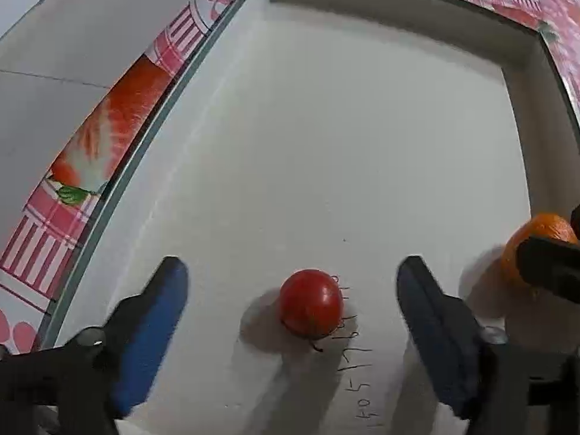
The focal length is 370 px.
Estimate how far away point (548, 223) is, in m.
0.125
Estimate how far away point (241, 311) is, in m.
0.131
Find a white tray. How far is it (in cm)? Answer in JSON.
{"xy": [359, 95], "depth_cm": 20.2}
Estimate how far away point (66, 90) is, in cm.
94.5
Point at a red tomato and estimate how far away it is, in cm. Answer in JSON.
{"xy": [311, 301], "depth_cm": 11.4}
